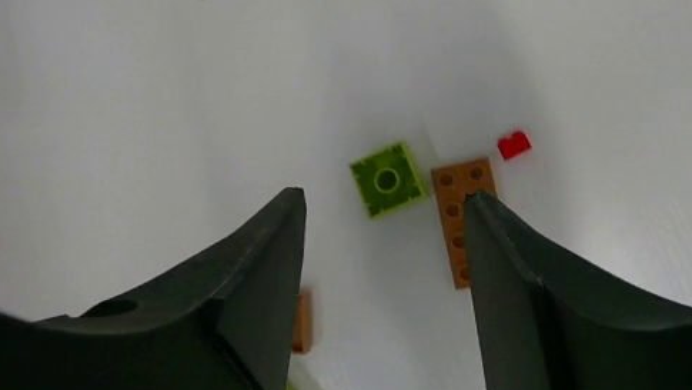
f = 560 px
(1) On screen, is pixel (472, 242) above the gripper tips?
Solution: No.
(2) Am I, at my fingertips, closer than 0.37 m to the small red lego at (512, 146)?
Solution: Yes.
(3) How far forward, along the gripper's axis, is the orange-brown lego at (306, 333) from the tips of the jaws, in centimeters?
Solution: 3
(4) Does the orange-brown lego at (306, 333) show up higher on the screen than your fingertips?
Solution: No.
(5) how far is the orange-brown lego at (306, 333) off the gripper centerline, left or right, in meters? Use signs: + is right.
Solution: -0.04
